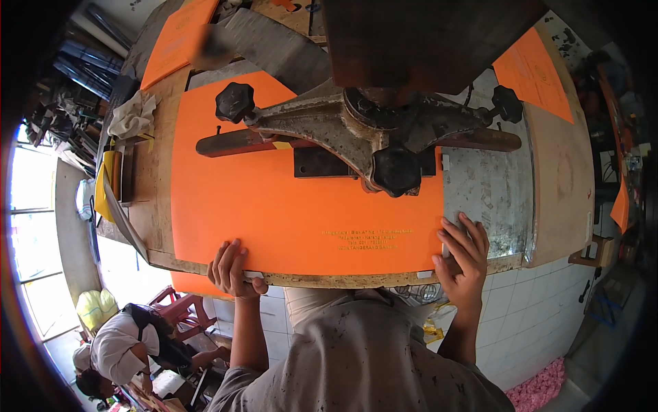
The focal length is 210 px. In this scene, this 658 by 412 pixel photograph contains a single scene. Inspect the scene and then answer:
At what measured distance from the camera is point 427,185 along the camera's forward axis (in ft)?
1.014

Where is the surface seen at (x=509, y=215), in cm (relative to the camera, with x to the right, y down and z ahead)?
(33.7, 2.2, 30.3)

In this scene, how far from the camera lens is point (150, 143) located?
1.102 ft

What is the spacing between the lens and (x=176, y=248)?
338mm

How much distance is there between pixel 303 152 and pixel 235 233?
17.9 centimetres

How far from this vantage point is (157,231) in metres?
0.343

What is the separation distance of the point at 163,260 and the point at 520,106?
0.638 m

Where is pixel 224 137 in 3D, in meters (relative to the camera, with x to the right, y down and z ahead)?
(-0.148, -0.089, 0.244)

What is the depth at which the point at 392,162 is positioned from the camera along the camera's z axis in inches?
5.04

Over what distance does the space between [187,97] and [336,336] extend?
1.830ft

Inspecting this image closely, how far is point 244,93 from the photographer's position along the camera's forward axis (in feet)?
0.440

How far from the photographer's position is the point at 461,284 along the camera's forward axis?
273mm

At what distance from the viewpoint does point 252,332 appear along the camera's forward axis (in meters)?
0.371

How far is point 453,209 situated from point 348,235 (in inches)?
7.14

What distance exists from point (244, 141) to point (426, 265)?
0.331 m

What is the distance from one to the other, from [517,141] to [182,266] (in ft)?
2.131

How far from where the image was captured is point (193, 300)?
1.039 metres

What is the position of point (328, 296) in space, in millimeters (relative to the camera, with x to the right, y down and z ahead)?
(-17, 256, 550)
